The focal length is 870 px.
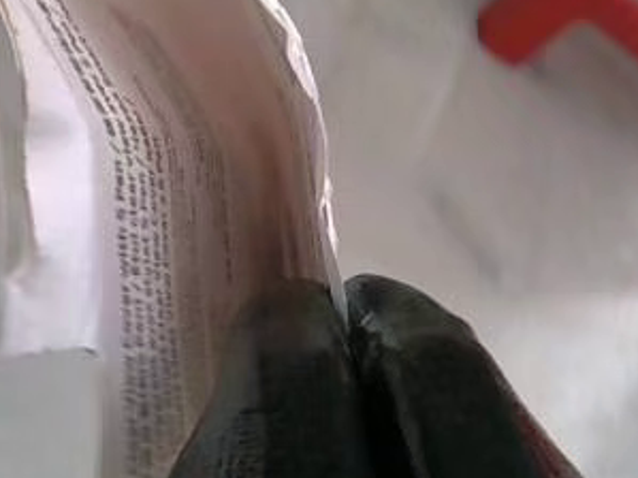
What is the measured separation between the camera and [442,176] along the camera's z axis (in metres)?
0.733

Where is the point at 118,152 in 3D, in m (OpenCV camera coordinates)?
(-0.030, -0.013, 0.127)

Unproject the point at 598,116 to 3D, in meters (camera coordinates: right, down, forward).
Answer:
(0.238, -0.105, 0.784)

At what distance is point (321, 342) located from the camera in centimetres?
7.4

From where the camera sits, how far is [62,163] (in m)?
0.124

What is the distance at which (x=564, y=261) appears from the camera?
733 millimetres

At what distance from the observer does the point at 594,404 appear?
0.707 metres

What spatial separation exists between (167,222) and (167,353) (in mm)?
19

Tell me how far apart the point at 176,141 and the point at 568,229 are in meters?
0.653

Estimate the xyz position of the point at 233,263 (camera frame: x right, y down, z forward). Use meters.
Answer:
(-0.012, 0.004, 0.123)

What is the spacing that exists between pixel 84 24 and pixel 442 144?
24.96 inches

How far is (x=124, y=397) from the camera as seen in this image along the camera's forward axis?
125 mm

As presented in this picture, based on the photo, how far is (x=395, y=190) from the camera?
2.368 feet

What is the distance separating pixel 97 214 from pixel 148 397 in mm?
28

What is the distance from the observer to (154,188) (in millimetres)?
128

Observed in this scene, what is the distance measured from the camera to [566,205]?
747 mm
